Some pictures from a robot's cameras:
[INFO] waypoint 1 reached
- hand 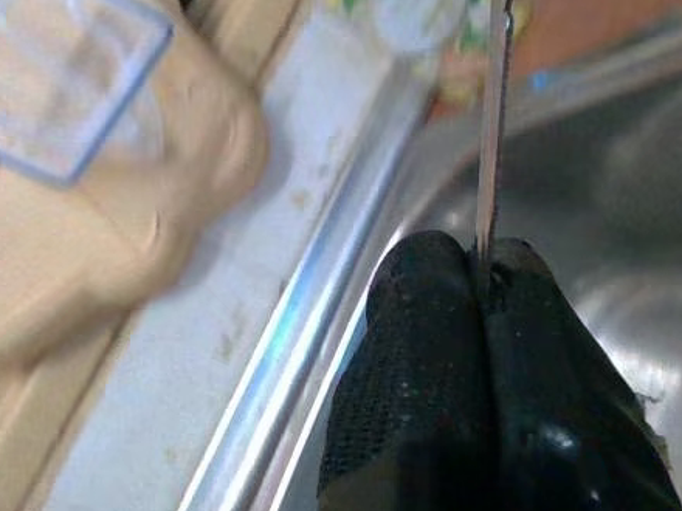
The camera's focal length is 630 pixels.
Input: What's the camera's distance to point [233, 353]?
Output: Estimated at 18.1 inches.
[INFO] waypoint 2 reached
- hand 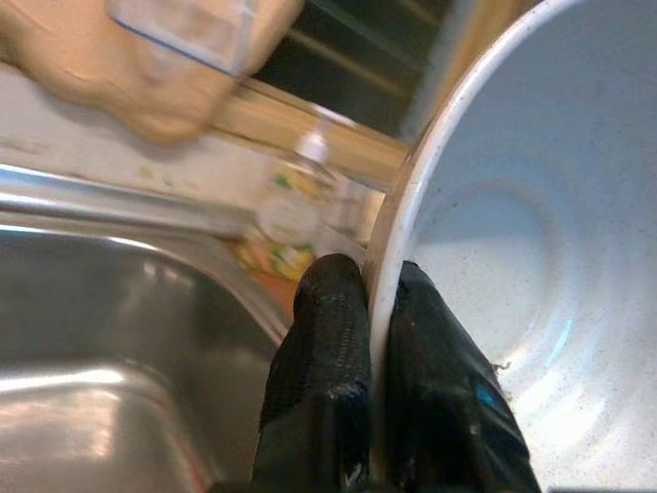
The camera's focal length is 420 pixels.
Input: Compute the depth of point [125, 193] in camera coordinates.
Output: Roughly 17.3 inches from the viewpoint.
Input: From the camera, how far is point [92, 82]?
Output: Roughly 15.1 inches from the viewpoint.
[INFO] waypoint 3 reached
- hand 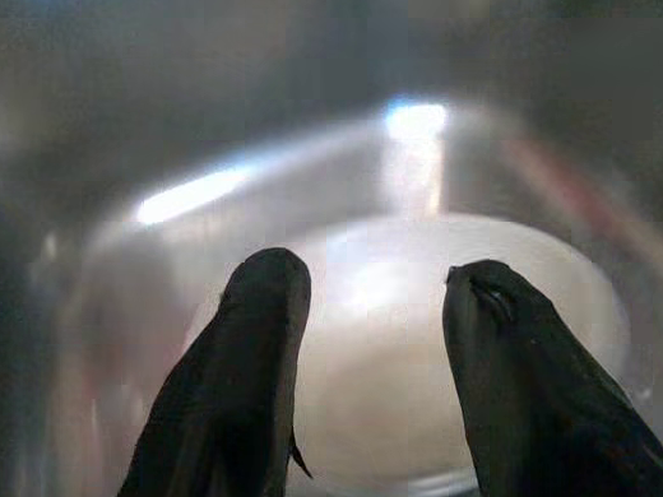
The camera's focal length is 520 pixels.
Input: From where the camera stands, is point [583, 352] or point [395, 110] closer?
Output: Should be point [583, 352].
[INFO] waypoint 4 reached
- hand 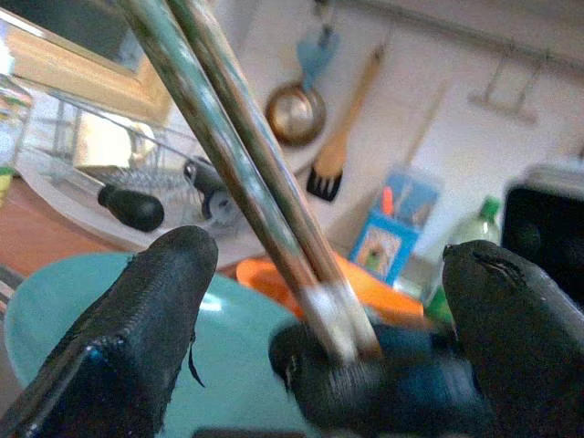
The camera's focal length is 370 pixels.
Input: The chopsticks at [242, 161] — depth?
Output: 3.2 inches or so.
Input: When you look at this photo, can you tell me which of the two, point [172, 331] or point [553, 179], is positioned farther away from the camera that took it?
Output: Point [553, 179] is the farther one.
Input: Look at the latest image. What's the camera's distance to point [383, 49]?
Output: 30.5 inches or so.
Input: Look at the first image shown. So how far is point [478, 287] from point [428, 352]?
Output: Just about 0.6 inches.
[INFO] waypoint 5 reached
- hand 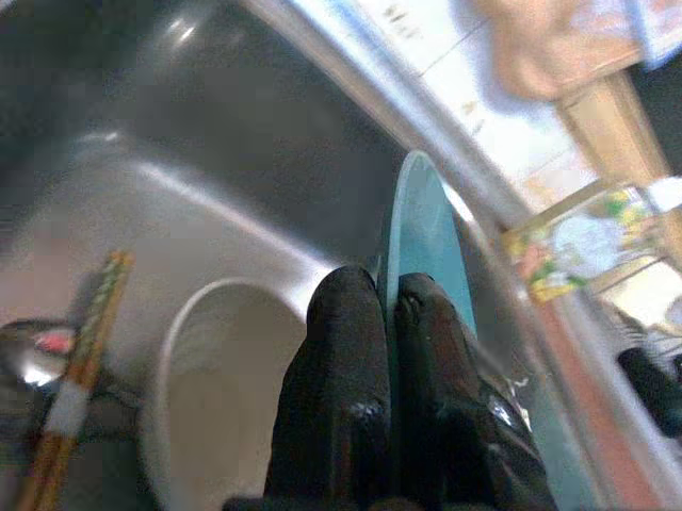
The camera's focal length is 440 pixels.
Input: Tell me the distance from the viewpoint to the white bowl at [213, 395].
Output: Its depth is about 11.6 inches.
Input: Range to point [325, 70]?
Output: It's about 11.6 inches away.
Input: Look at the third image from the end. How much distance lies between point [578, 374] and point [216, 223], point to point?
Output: About 10.6 inches.
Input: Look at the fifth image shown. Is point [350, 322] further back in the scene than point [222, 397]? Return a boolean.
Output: False
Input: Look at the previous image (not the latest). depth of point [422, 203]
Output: It's about 27.5 inches away.
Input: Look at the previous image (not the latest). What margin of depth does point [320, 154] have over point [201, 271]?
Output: About 27.4 inches further away.
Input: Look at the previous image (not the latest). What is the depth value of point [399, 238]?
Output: Close to 26.6 inches.
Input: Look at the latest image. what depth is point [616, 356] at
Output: The camera is 17.7 inches from point [616, 356].
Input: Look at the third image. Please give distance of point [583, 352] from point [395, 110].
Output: My estimate is 10.9 inches.
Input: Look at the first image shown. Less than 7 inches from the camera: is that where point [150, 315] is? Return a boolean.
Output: False
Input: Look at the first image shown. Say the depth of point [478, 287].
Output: Depth: 3.1 inches.
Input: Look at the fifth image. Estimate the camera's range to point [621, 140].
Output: That's 18.8 inches.
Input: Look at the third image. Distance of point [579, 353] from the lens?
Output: It's roughly 2.7 inches from the lens.
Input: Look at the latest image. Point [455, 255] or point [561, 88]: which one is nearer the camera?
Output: Point [455, 255].
